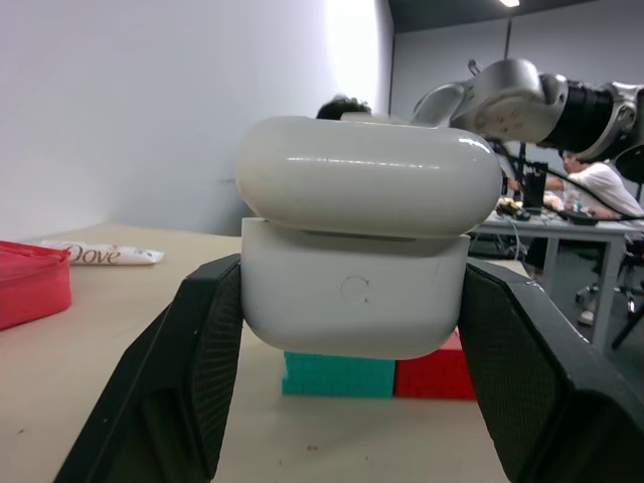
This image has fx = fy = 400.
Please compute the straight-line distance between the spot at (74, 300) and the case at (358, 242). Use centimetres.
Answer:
42.5cm
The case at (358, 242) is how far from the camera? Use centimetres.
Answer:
8.5cm
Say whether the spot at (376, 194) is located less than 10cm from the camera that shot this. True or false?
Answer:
True
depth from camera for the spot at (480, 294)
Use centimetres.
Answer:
8.5cm
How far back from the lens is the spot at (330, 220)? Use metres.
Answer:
0.079m
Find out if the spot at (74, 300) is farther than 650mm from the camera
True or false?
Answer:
False
